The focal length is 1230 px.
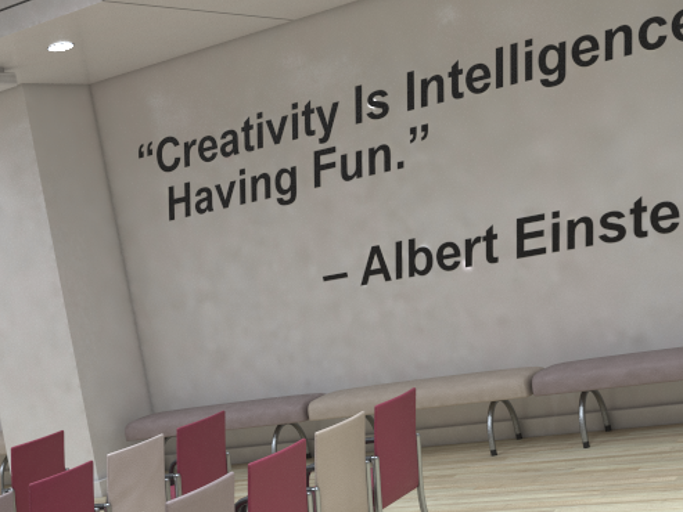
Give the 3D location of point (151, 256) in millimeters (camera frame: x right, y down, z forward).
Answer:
(-1676, 5, 10809)

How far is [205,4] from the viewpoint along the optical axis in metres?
8.50

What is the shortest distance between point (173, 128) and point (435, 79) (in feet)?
8.24

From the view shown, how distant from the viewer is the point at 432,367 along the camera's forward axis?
377 inches

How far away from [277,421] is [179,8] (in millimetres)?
3290

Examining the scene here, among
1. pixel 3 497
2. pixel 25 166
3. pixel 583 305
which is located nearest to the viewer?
pixel 3 497

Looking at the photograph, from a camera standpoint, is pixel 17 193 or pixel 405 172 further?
pixel 17 193

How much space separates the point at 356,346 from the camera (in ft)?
32.4

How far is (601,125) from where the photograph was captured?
342 inches

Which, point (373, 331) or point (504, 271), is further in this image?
point (373, 331)

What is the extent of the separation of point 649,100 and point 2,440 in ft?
21.2

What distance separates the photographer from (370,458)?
237 inches

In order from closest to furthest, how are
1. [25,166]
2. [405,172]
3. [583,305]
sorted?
[583,305]
[405,172]
[25,166]

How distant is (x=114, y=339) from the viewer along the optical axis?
35.1 ft

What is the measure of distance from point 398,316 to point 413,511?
7.79ft

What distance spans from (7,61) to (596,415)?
5049mm

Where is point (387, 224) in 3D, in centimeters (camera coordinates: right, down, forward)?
(36, -25, 963)

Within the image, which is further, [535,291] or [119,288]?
[119,288]

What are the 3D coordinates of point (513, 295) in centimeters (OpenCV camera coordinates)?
(127, 29, 918)

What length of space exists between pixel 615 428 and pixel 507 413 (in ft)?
2.77

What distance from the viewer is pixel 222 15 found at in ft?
29.6

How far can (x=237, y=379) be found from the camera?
10496 mm

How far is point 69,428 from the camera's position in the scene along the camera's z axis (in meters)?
10.4
